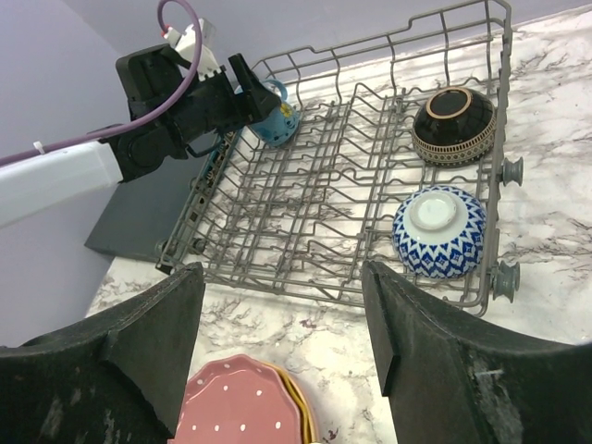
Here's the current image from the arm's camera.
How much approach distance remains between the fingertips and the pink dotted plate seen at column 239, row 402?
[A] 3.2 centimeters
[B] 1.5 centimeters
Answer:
A
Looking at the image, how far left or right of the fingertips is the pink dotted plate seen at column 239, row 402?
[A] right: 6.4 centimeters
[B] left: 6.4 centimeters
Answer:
B
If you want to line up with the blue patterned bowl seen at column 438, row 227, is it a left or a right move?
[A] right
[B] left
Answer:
A
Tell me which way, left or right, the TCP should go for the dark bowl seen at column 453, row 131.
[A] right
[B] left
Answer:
A
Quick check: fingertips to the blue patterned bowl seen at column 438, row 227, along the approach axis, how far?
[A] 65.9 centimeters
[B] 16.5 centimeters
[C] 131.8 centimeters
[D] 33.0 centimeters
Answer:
B
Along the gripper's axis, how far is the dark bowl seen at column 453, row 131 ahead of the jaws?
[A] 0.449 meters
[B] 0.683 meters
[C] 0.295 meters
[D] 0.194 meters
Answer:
C
